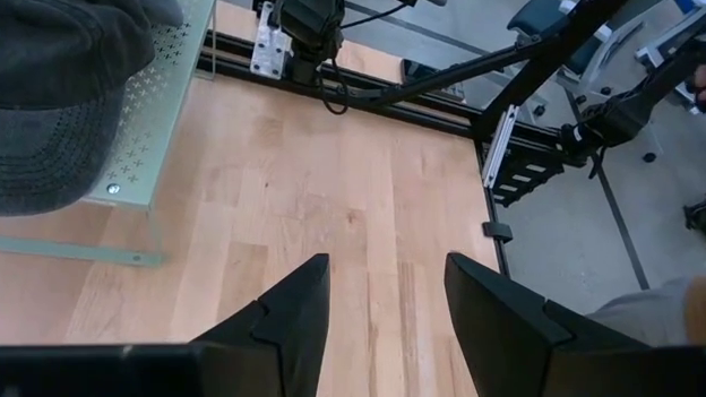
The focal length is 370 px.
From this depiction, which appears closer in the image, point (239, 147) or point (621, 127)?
point (239, 147)

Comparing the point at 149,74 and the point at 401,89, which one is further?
the point at 401,89

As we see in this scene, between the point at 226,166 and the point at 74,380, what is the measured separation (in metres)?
0.51

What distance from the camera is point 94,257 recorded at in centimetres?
40.6

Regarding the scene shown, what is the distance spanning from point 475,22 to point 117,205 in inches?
122.60

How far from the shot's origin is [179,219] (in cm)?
46.1

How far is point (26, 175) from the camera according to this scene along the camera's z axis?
25.4 centimetres

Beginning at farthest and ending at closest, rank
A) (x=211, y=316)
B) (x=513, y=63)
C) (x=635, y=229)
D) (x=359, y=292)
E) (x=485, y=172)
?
(x=635, y=229), (x=485, y=172), (x=513, y=63), (x=359, y=292), (x=211, y=316)

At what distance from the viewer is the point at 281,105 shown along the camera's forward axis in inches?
24.09

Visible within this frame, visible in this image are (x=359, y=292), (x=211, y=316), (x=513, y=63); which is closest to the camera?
(x=211, y=316)

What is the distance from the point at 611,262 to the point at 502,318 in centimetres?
243.6

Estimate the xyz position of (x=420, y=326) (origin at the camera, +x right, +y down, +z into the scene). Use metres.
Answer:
(0.093, 0.177, 0.505)

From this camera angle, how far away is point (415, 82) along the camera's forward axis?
0.64 meters

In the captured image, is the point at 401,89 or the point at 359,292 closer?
the point at 359,292

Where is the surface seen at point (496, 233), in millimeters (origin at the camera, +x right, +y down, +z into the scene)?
(246, 61, 630)

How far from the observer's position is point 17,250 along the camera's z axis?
38.3cm

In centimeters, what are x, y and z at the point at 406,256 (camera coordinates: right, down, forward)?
(8.1, 8.7, 55.4)

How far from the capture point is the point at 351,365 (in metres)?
0.45

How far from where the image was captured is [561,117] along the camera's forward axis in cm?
247.5

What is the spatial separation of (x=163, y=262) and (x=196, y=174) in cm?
12.9

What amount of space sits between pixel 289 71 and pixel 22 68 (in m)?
0.41

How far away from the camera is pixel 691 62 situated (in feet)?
2.07

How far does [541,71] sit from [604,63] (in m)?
1.60
